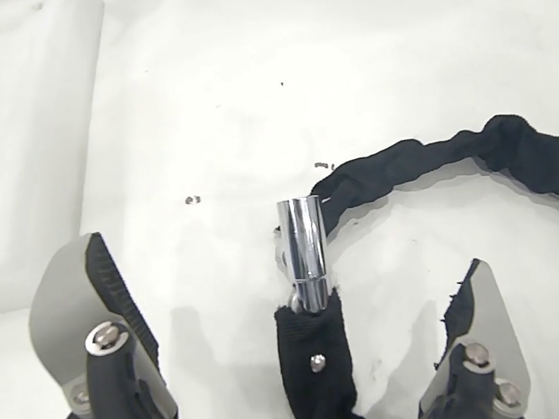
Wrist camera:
What's the camera depth reading for the chrome lock? Report lengths in centimeters. Digits only.
13.4
Longest side of the chrome lock — how long? Report lengths in centimeters. Digits only.
4.7
Width across the chrome lock, please. Report lengths in centimeters. Digits only.
1.8
